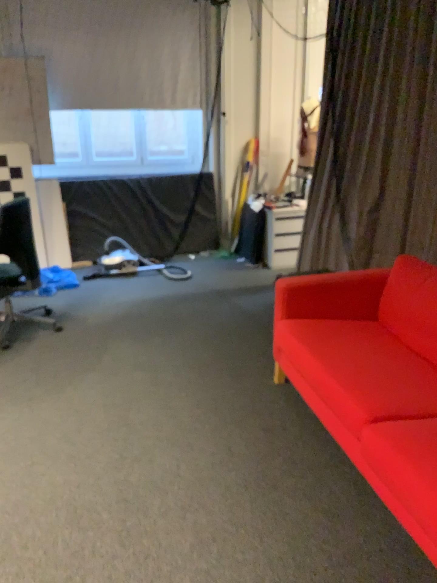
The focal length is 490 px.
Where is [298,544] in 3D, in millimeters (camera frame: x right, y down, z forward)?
(295, 949, 1801)

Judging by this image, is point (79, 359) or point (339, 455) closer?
point (339, 455)

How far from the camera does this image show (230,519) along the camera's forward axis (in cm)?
191

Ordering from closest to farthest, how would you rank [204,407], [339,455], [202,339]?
[339,455] → [204,407] → [202,339]

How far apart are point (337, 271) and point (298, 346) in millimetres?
1488

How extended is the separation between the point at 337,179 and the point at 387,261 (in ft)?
2.53

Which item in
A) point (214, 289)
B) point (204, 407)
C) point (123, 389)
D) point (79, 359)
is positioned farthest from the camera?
point (214, 289)

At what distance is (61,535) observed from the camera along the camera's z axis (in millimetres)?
1849

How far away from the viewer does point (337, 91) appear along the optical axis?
3707mm

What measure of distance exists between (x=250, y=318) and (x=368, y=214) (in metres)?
1.16

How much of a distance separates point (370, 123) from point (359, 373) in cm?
198

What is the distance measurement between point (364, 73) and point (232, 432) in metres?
2.59

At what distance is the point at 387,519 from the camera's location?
74.9 inches

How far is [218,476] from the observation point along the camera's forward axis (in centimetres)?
214

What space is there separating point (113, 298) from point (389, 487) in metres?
3.04

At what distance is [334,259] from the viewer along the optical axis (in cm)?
381

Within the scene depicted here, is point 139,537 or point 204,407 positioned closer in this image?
point 139,537

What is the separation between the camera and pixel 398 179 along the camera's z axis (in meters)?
3.23

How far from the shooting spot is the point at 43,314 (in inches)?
153

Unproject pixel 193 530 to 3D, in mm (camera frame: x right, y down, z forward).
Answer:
(-91, 928, 1859)

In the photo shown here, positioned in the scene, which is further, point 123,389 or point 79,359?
point 79,359

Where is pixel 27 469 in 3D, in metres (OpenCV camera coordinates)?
(-0.85, 0.82, 2.20)

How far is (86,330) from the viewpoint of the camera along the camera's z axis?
142 inches
